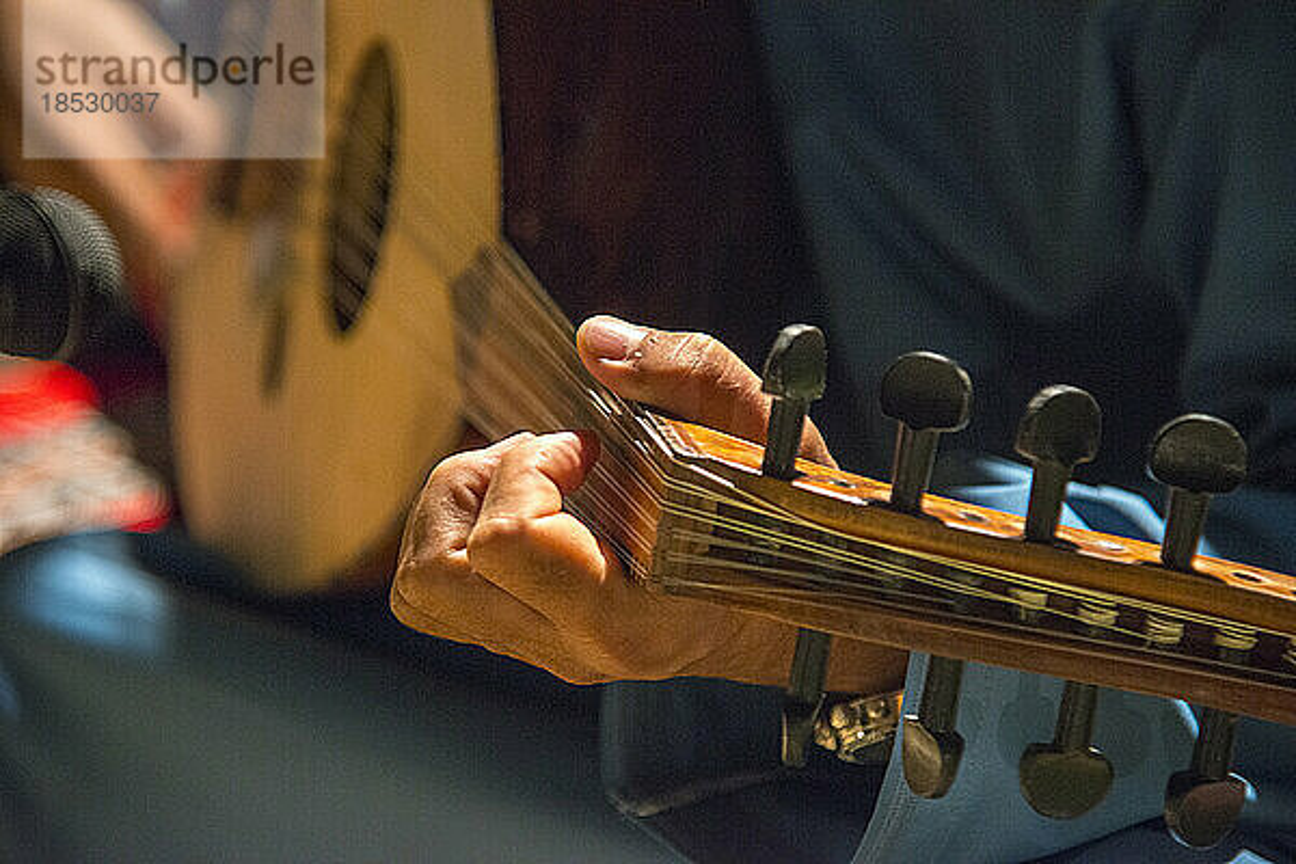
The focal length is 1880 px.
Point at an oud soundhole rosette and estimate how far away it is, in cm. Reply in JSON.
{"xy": [361, 184], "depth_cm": 66.8}
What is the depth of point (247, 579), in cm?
76.0
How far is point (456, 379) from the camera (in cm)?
61.7
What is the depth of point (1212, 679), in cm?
38.7
